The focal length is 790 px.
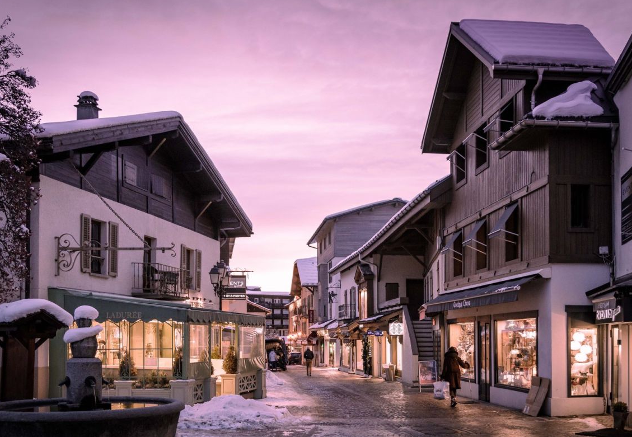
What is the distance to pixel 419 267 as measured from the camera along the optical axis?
137ft

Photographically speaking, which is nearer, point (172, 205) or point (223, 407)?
point (223, 407)

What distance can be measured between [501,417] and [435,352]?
1311 centimetres

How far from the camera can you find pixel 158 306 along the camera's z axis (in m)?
19.7

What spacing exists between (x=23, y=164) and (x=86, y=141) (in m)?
4.85

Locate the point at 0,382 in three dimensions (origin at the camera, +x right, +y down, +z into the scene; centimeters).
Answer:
(-779, 405, 1955)

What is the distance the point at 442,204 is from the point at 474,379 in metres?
6.87

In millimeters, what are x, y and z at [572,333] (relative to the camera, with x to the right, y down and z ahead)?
(6240, 2801, 19246)

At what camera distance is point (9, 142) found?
15.8 metres

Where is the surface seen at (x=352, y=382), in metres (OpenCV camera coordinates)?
(1.73, 7.69, 37.13)

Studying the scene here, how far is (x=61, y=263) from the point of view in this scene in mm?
20802

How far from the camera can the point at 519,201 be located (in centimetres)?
2149

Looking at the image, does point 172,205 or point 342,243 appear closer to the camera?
point 172,205

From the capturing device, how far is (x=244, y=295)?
29.2 metres

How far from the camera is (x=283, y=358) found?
185 ft

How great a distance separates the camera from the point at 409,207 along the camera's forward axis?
31522 millimetres

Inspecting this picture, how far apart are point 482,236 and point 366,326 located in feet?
60.3

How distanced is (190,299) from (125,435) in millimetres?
17292

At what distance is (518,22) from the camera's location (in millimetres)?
24339

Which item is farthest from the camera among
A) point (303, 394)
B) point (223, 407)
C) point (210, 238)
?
point (210, 238)

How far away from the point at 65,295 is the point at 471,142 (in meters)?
13.5

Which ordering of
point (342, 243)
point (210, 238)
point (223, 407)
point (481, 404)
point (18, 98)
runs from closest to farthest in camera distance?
point (18, 98)
point (223, 407)
point (481, 404)
point (210, 238)
point (342, 243)

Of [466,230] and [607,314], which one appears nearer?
[607,314]
